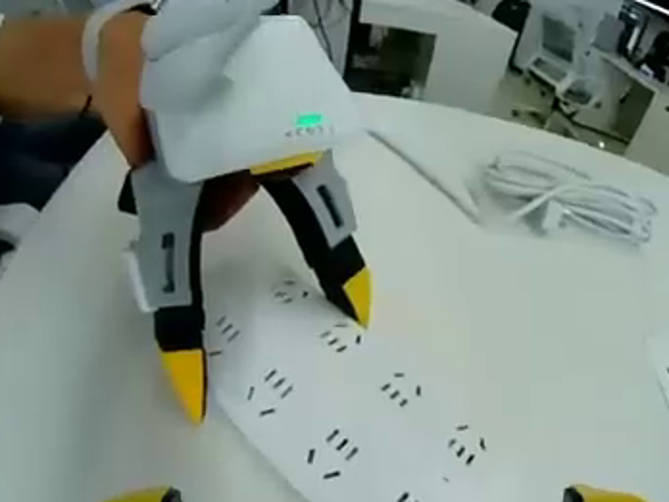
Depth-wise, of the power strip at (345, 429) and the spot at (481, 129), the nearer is the power strip at (345, 429).
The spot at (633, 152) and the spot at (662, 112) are 41.4 cm apart.
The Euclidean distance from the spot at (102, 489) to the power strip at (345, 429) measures 13.8 cm.
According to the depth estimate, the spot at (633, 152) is 235.3 cm from the camera.
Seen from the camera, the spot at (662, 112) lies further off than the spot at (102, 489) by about 189.2 cm.
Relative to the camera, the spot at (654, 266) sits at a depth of 37.7 cm.
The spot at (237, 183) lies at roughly 20.3 cm from the camera.
